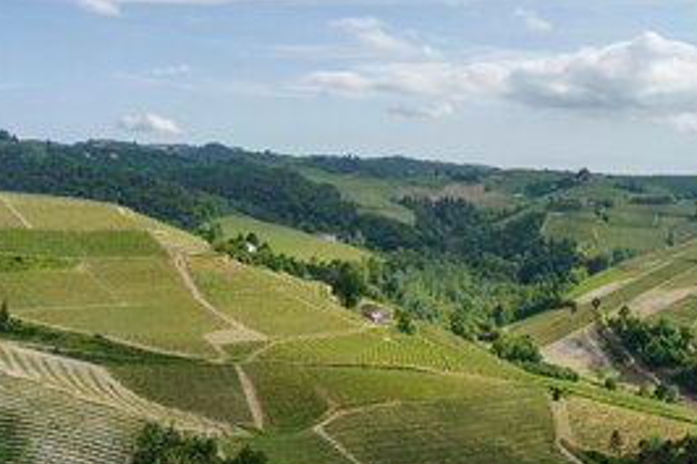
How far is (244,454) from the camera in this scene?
65.5 m

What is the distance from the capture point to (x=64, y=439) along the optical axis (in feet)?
253

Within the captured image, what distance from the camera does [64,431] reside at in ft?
257

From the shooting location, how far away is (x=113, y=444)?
7802 centimetres

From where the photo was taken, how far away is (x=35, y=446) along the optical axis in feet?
248

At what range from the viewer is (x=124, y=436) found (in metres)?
79.0

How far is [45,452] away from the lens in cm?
7540
